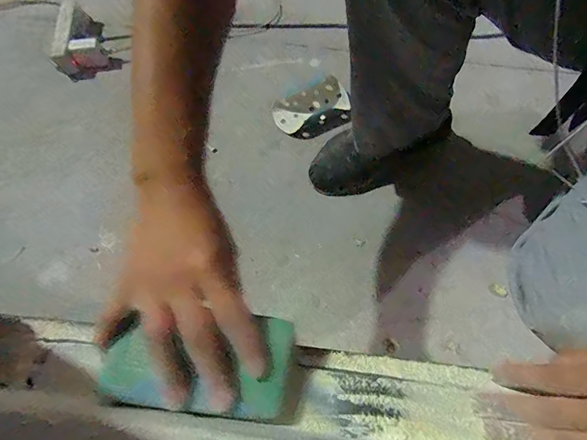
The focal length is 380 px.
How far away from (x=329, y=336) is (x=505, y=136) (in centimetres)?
53.5

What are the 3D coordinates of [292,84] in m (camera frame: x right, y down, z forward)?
(0.000, -0.271, 0.775)

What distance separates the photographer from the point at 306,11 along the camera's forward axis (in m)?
0.851

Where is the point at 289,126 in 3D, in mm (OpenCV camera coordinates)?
(-6, -173, 720)

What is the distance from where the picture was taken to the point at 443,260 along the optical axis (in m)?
0.611

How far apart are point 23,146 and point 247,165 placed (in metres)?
0.409

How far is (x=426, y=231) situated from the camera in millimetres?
632

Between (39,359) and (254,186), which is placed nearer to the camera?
(39,359)

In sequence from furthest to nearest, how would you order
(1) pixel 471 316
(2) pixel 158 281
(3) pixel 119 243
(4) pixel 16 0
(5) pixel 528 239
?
(4) pixel 16 0 → (3) pixel 119 243 → (1) pixel 471 316 → (5) pixel 528 239 → (2) pixel 158 281

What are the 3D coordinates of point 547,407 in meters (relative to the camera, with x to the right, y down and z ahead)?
(0.184, 0.136, 0.262)

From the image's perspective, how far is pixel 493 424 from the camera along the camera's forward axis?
265mm

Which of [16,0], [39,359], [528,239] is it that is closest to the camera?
[39,359]

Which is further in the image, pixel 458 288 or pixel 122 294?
pixel 458 288

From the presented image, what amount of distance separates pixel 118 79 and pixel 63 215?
1.015ft

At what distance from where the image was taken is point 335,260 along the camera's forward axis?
62.3 centimetres

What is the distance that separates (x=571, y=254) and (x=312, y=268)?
36.7cm

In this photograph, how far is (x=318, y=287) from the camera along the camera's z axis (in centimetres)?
61.0

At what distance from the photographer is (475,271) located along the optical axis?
0.595 m

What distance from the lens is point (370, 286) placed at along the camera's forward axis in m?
0.607

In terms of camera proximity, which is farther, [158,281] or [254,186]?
[254,186]

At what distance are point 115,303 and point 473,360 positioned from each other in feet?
1.558

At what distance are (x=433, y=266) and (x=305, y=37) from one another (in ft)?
1.726

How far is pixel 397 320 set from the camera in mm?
579
